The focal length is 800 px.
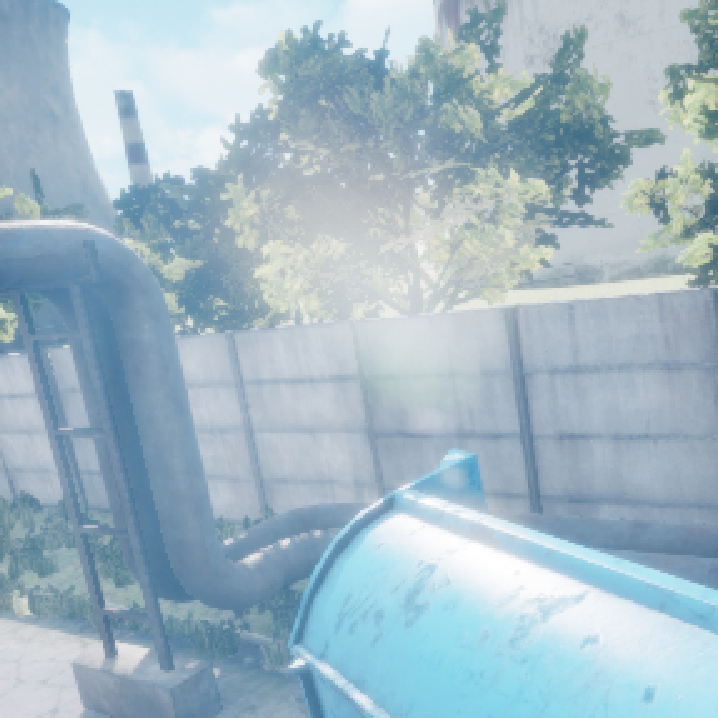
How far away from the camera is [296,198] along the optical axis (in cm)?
1530

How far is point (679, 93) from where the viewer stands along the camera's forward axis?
50.5ft

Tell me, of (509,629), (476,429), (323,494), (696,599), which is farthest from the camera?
(323,494)

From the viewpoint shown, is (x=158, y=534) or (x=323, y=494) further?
(x=323, y=494)

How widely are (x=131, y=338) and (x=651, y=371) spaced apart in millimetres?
6312

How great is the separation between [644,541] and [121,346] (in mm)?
6048

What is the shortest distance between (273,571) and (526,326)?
475 cm

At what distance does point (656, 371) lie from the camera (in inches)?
397

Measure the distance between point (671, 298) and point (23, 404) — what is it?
49.4 ft

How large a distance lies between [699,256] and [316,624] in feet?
39.5

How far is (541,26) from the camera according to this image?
74.6m

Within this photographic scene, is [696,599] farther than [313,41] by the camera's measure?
No

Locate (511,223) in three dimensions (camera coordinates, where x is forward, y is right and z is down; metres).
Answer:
(15.04, 2.90, -2.44)

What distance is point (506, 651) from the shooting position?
3990mm

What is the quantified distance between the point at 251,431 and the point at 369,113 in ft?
19.5

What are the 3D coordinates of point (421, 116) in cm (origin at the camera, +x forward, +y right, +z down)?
(1360, 110, -388)

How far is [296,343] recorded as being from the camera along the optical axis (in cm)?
1402

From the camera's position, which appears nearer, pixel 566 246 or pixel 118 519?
pixel 118 519

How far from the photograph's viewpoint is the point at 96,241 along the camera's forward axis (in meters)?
8.26

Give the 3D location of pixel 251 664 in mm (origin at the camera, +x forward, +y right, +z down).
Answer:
(9749, -1307, 3813)

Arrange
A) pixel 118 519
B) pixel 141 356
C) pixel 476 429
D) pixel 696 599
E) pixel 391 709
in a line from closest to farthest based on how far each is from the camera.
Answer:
pixel 696 599 → pixel 391 709 → pixel 141 356 → pixel 118 519 → pixel 476 429

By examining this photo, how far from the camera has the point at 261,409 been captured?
14.8 m

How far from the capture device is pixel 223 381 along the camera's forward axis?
50.2 ft
